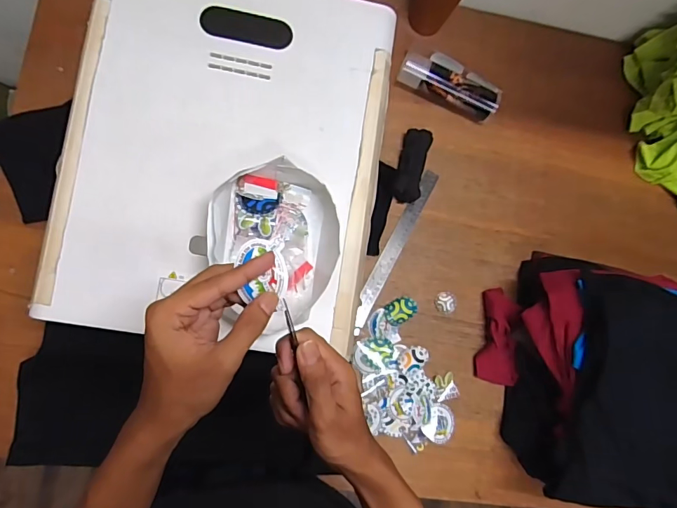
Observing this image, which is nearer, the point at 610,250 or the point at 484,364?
the point at 484,364

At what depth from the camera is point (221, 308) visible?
0.35 meters

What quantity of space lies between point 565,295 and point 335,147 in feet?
1.35

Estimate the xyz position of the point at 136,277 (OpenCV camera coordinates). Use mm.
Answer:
(-253, 30, 523)

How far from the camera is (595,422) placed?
2.072ft

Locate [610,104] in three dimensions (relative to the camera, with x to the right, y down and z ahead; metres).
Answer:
(0.517, -0.282, 0.938)

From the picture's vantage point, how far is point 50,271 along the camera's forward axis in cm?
50.3

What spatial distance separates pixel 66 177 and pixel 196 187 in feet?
0.53

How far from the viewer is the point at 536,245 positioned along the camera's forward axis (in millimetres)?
829

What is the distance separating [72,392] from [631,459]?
0.83m

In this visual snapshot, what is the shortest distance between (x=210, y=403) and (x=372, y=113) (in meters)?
0.46

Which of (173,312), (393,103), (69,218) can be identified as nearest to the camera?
(173,312)

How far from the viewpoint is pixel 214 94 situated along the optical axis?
1.935 ft

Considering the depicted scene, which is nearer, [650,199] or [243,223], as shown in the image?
[243,223]

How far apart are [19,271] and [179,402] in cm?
52.6

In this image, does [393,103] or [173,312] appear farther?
[393,103]

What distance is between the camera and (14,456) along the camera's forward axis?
56.7cm

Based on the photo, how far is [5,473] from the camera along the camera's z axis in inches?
44.70

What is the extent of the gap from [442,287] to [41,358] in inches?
25.19

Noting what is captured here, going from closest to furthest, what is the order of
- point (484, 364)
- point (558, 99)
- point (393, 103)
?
point (484, 364), point (393, 103), point (558, 99)

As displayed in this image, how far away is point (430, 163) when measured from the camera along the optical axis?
0.83m

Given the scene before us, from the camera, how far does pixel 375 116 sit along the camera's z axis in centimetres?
63.0

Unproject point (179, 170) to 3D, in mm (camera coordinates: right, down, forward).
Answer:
(-207, -106, 561)
